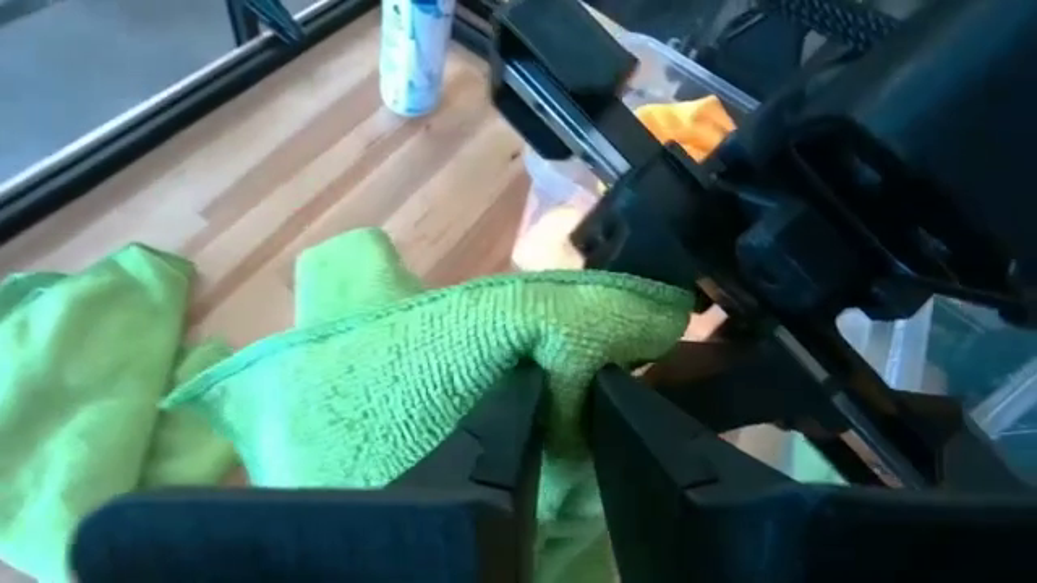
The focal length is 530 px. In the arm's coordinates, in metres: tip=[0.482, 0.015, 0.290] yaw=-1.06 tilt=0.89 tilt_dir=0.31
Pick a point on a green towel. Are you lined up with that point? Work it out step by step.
Green towel: at (558, 376)
Going straight down, the gripper lands at: (570, 387)
Error right in the image ≈ -0.005 m
Error up in the image ≈ -0.001 m
Image right, in the arm's axes = (cos(yaw), sin(yaw)) = (cos(-1.06), sin(-1.06)) = (0.489, -0.872)
Image up, in the arm's axes = (-sin(yaw), cos(yaw)) = (0.872, 0.489)
Move = error right × image right + error up × image up = -0.005 × (0.489, -0.872) + (-0.001) × (0.872, 0.489) = (-0.003, 0.004) m
Target = tip + move = (0.482, 0.015) + (-0.003, 0.004) = (0.479, 0.019) m
Distance to move = √((-0.003)² + 0.004²) = 0.005 m
Lined up (within 0.02 m)? 0.005 < 0.02, so yes
